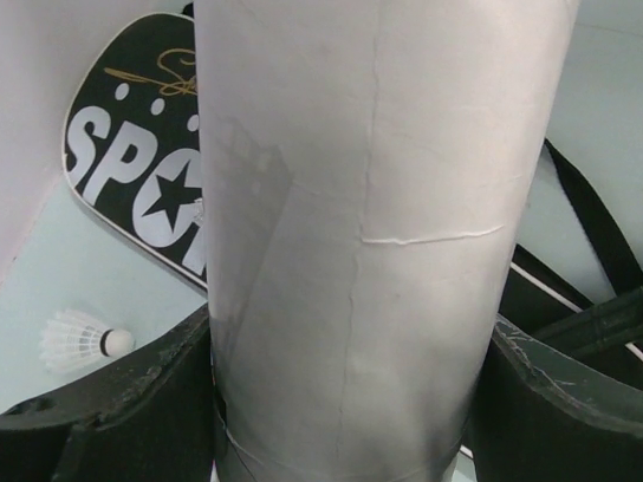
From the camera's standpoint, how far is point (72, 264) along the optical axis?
0.597 metres

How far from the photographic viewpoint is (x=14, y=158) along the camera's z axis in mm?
642

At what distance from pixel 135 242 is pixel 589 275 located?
417mm

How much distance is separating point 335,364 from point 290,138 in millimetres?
37

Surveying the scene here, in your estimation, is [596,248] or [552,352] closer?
[552,352]

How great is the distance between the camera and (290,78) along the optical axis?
6.7 cm

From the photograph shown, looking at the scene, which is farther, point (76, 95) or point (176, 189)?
point (76, 95)

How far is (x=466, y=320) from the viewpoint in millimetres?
86

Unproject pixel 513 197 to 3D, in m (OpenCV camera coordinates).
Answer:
(0.031, -0.007, 0.079)

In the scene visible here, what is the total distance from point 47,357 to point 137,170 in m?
0.204

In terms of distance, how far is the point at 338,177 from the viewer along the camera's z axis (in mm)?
70

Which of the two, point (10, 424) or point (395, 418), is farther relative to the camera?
point (395, 418)

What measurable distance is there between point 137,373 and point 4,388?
632mm

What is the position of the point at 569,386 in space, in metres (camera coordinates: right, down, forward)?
(0.040, 0.023, 0.078)

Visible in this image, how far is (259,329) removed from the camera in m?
0.086

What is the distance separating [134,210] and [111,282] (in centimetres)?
8.1

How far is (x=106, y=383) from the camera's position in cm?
8.5

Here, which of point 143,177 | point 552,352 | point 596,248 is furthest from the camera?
point 143,177

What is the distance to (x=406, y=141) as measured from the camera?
0.067m

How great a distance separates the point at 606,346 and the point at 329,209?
0.252 m

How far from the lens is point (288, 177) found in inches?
2.84

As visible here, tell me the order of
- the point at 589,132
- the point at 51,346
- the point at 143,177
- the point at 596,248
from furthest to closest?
the point at 143,177
the point at 51,346
the point at 589,132
the point at 596,248

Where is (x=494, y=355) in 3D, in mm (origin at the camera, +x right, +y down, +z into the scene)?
(36, 24, 103)
